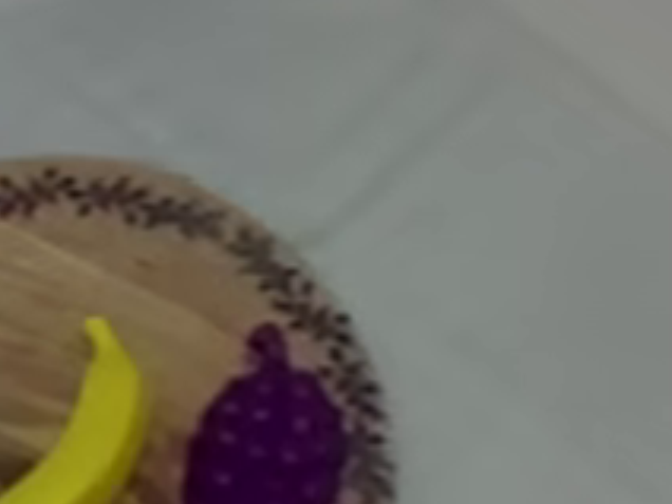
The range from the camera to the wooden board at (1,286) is 0.555 m.
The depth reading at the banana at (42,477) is 0.481 m.
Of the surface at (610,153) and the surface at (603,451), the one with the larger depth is the surface at (610,153).
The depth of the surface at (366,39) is 0.660 m.
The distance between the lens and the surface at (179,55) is 0.637 m.
